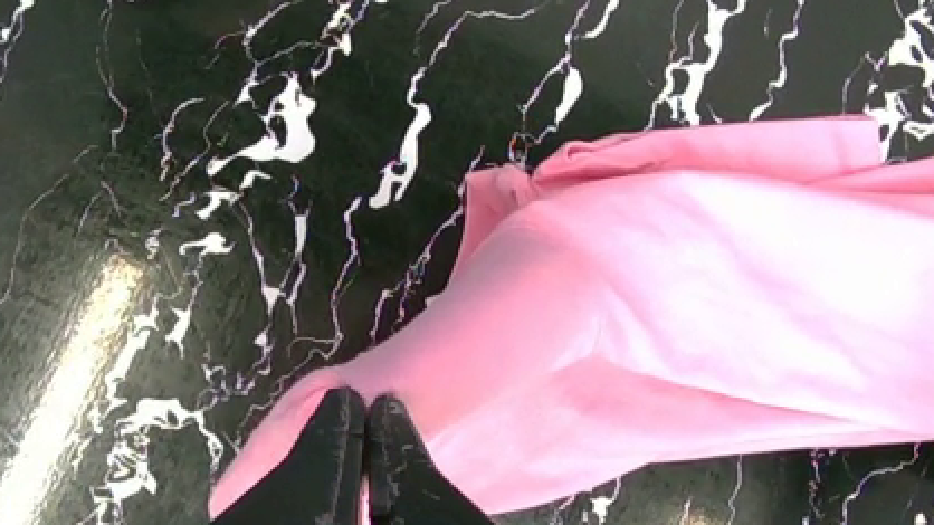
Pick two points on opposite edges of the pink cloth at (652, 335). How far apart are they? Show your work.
Actual size ≈ 14.7 cm
Opposite edges: (635, 135), (663, 460)
Size in pixels = sqrt((663 - 635)^2 + (460 - 135)^2) = 326 px
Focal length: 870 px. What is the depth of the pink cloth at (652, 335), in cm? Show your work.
Depth = focal length * actual size / size in pixels = 870 * 14.7 / 326 = 39.2 cm
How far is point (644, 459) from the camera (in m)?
0.379
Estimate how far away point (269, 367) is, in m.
0.390
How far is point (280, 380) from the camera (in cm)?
39.1
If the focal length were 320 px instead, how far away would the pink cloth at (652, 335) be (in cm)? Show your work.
Depth = focal length * actual size / size in pixels = 320 * 14.7 / 326 = 14.4 cm
